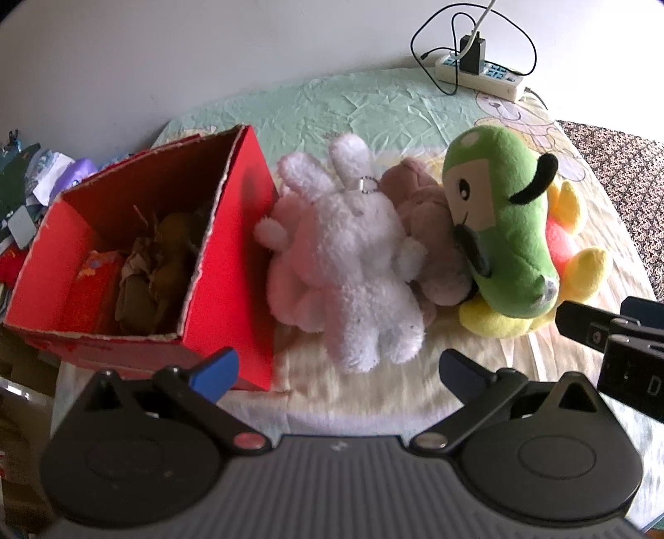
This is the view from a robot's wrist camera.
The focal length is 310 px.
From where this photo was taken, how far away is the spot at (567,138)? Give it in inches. 13.9in
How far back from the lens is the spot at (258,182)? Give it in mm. 249mm
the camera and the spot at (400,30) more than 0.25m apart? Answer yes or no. Yes
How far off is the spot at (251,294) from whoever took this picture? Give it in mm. 224mm
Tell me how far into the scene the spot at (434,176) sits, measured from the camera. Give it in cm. 33.8cm
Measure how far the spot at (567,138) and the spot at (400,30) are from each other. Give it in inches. 14.0in
